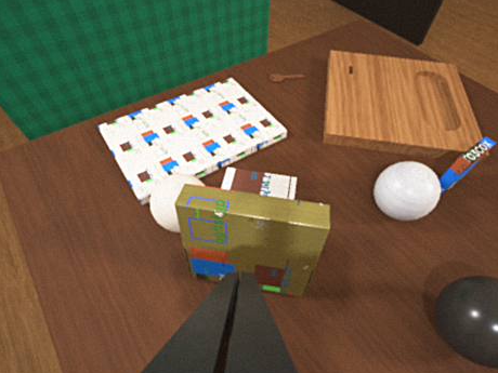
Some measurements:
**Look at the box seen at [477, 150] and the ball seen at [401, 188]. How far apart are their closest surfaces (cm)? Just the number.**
2

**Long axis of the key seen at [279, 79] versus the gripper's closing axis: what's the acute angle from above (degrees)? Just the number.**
10

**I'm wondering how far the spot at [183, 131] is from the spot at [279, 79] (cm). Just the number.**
18

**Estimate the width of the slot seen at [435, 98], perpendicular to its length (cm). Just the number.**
5

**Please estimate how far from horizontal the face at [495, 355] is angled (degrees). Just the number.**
66

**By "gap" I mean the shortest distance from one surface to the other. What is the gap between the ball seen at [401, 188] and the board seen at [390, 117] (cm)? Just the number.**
6

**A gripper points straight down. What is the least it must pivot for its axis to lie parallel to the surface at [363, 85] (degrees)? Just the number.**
90

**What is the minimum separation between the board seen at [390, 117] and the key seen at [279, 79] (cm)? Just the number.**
4

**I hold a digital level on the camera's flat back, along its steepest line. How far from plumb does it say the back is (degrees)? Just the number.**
52

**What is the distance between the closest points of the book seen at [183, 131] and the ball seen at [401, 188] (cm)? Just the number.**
13

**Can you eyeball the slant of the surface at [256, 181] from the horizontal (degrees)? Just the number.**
0

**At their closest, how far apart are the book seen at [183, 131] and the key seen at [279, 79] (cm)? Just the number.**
5

